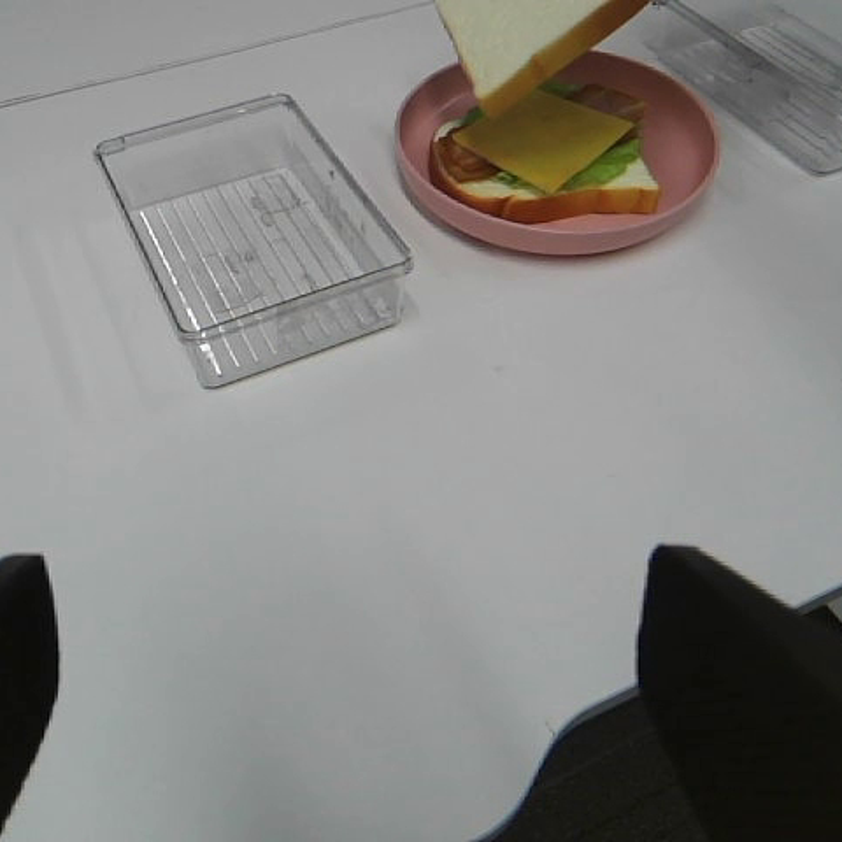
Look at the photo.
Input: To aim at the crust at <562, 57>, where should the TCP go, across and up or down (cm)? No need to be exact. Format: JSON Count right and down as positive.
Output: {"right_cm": 13, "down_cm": -7}
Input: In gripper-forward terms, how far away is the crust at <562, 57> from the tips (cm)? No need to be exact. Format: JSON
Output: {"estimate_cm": 42}
